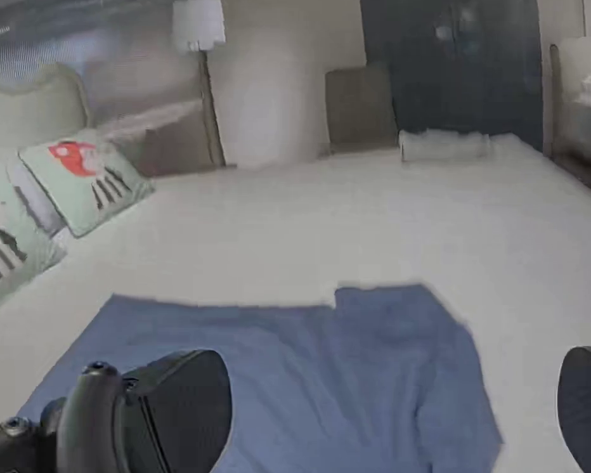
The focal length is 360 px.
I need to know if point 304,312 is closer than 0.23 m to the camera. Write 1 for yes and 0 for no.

0

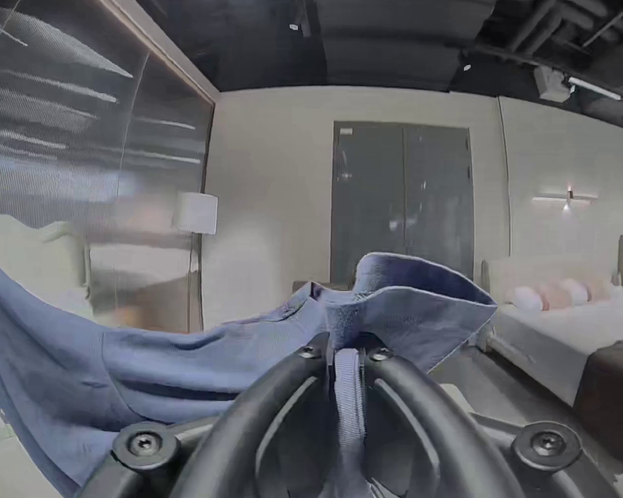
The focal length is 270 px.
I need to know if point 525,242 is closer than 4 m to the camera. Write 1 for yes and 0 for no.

1

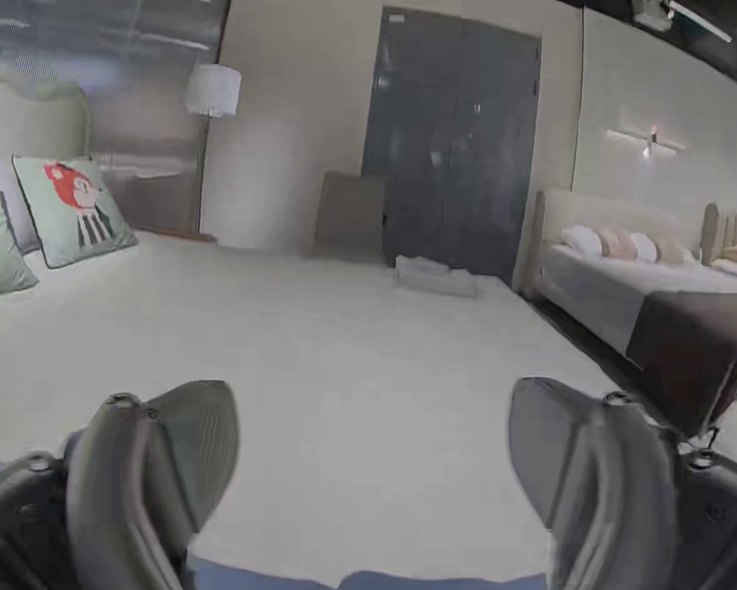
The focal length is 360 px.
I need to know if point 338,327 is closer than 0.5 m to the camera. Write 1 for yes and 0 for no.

0

